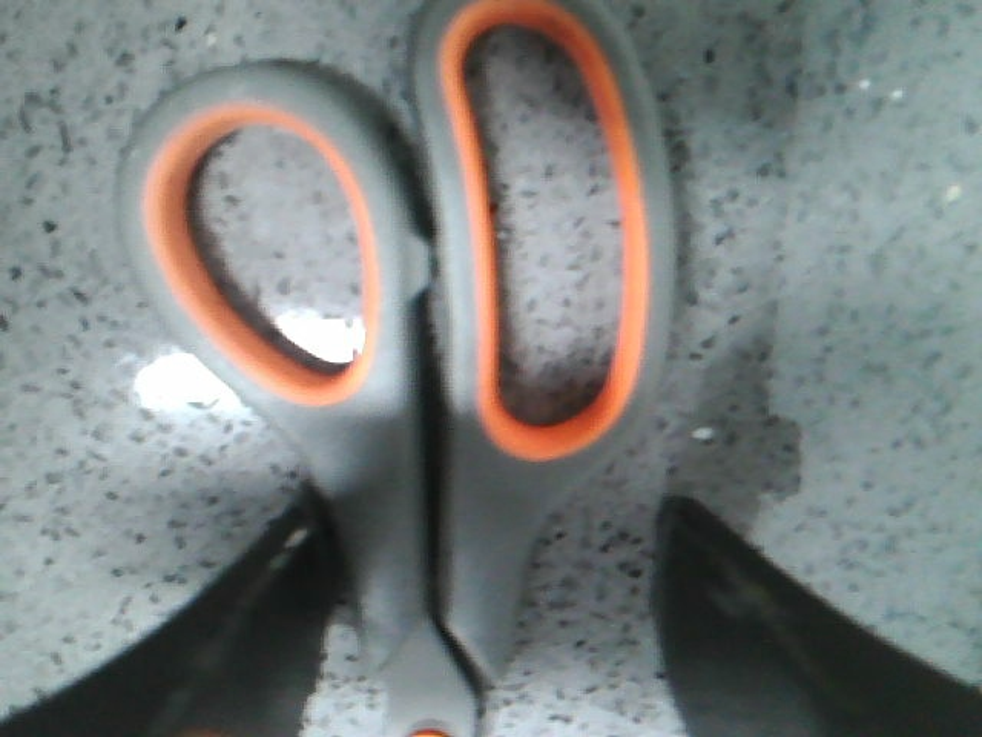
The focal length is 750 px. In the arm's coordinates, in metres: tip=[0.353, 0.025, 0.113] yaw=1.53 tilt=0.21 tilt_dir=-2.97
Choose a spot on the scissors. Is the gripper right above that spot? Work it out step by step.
Scissors: pixel (451, 533)
Where the gripper would land: (501, 556)
Offset right in the picture ≈ -0.007 m
Offset up in the picture ≈ 0.005 m
Picture right, in the arm's axes = (cos(yaw), sin(yaw)) = (cos(1.53), sin(1.53)) = (0.041, 0.999)
Picture up, in the arm's axes = (-sin(yaw), cos(yaw)) = (-0.999, 0.041)
Move = offset right × picture right + offset up × picture up = -0.007 × (0.041, 0.999) + 0.005 × (-0.999, 0.041) = (-0.005, -0.007) m
New position = tip + move = (0.353, 0.025) + (-0.005, -0.007) = (0.348, 0.018) m
Distance to move = √((-0.005)² + (-0.007)²) = 0.009 m
Lined up (within 0.02 m)? 0.009 < 0.02, so yes
